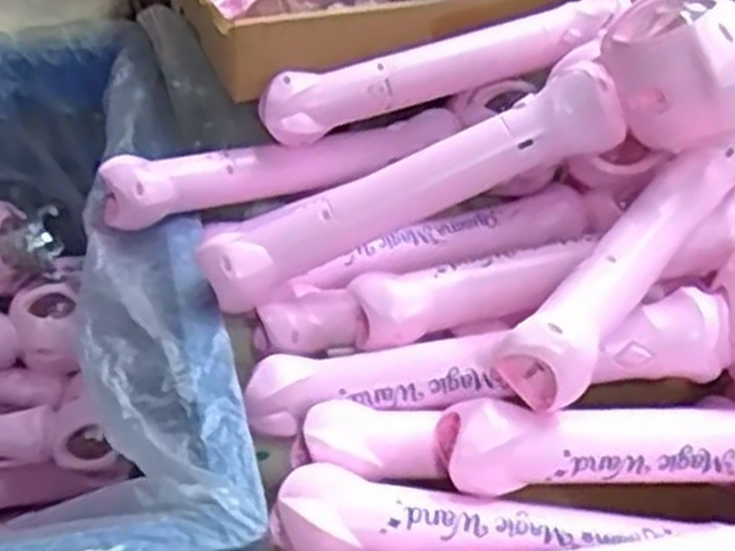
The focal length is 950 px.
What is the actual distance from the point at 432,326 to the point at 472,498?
112 millimetres

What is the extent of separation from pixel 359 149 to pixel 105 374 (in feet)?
0.824

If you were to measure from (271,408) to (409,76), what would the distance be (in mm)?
251

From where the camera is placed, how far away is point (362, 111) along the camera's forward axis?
65.4 cm

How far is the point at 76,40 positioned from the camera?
0.861 m

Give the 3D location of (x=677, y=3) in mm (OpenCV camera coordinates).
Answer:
(168, -148, 527)

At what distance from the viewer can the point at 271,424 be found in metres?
0.525

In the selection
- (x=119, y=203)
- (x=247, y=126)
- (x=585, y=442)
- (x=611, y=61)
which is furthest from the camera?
(x=247, y=126)

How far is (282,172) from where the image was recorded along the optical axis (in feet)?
2.165

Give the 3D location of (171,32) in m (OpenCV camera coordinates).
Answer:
(-0.156, -0.193, 0.753)

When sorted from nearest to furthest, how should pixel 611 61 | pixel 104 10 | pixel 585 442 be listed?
pixel 585 442 < pixel 611 61 < pixel 104 10

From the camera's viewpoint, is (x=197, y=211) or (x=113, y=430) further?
(x=197, y=211)

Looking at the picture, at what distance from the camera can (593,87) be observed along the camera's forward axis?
540 mm

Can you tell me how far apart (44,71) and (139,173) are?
11.84 inches

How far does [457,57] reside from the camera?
2.113 feet

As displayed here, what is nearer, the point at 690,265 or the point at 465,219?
the point at 690,265

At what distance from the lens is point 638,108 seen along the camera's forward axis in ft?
1.728

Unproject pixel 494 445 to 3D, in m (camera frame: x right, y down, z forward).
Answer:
(0.062, 0.083, 0.463)

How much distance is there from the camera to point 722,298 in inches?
20.32

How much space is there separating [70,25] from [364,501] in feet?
1.972

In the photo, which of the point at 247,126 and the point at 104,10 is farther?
the point at 104,10

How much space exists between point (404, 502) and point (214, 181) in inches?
10.92

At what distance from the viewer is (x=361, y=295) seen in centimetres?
54.9
